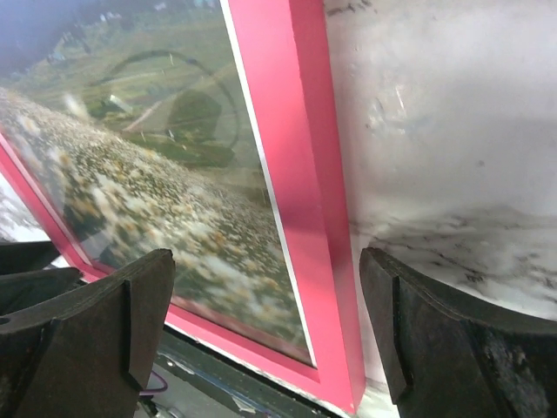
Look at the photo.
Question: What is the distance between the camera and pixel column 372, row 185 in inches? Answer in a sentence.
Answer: In camera coordinates, pixel column 372, row 185 has a depth of 5.1 inches.

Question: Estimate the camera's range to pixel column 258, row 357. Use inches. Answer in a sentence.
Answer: Pixel column 258, row 357 is at a depth of 9.5 inches.

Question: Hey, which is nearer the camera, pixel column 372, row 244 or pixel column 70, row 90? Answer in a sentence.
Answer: Depth-wise, of pixel column 372, row 244 and pixel column 70, row 90, the nearer is pixel column 372, row 244.

